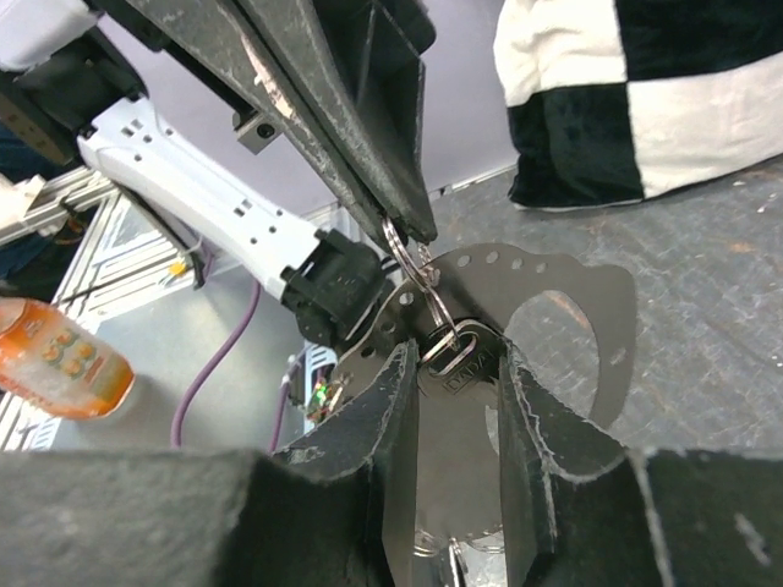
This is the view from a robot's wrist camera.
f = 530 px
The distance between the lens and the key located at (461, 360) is 14.2cm.
